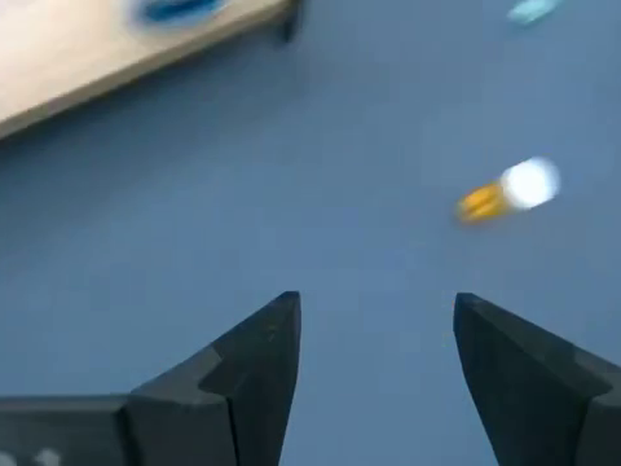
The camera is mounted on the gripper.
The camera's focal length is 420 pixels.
Give the two-axis move, ignoring depth, that centers the gripper on the white cap seen at column 529, row 183. Reply in plain English.
Adjust 9.7 centimeters right and 0.3 centimeters up.
Robot, how far forward along the gripper's axis is the white cap seen at column 529, row 183 from your fingertips? Reply in plain English.
Approximately 13.9 centimeters.
